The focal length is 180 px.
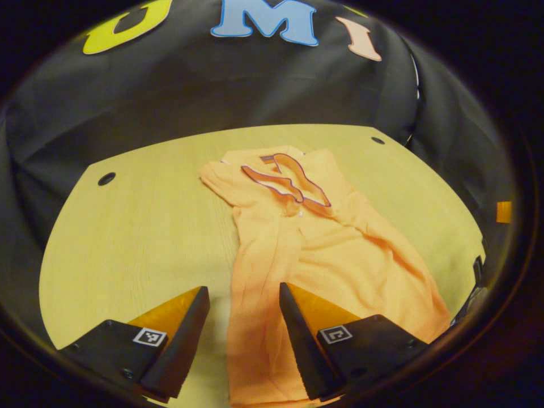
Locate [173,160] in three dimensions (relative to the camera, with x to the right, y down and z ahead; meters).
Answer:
(-0.241, -0.128, 0.392)

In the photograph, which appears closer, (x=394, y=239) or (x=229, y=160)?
(x=394, y=239)

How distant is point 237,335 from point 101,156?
688mm

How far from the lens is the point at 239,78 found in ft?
1.33

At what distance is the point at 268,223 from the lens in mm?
253

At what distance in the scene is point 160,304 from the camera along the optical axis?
0.16 meters

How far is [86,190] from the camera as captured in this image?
29.2 centimetres

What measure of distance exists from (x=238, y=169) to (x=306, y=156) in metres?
0.15

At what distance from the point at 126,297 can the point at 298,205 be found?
0.30m

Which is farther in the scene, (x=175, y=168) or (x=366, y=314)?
(x=175, y=168)

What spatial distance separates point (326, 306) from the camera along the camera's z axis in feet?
0.34

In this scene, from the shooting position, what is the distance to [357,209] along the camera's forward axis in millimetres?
287

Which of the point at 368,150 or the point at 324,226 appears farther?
the point at 368,150

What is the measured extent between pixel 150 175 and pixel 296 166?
1.057ft

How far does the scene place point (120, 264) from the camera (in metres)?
0.18

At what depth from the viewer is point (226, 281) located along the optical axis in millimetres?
200

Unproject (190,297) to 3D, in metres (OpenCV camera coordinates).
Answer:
(-0.059, 0.083, 0.112)

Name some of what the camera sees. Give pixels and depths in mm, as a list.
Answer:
- shirt (310,249): 232 mm
- wooden table (139,237): 226 mm
